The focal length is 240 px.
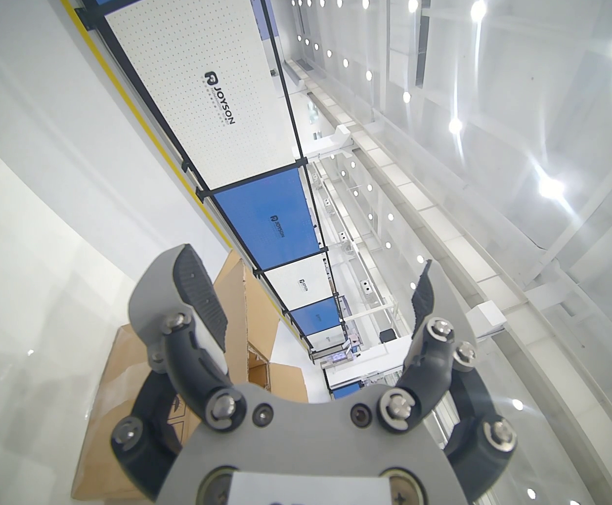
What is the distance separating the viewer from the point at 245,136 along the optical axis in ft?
6.929

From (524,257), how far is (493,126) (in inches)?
130.92

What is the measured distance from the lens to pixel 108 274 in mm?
408

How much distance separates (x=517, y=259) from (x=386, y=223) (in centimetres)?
402.1

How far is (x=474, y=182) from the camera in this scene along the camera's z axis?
600.6cm

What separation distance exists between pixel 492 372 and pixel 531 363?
98.8 centimetres

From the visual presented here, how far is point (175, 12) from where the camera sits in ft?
4.633

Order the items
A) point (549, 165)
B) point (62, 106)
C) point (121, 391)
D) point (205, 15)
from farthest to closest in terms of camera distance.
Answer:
point (549, 165) > point (205, 15) > point (62, 106) > point (121, 391)

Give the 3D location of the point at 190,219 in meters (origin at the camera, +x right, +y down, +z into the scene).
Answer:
(-1.037, -0.295, 2.100)

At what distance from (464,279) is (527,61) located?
5.151 meters

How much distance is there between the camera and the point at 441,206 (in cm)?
736.5

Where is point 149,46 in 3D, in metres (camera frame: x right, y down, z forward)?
(-1.088, -1.428, 1.519)

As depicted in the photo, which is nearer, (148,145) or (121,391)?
(121,391)

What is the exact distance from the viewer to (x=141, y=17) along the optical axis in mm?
1391

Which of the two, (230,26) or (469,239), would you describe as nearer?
(230,26)

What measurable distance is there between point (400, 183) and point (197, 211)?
7262mm

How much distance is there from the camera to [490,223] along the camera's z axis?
6.005m

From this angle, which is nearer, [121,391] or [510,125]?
[121,391]

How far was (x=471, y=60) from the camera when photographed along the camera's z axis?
4.487 metres

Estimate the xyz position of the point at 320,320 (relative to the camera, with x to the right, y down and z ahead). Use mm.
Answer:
(315, 1449, 4983)

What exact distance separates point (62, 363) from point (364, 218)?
9.132 meters

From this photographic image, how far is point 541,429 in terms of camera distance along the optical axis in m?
4.826

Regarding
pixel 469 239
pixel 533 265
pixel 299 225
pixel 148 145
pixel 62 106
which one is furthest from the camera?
pixel 469 239
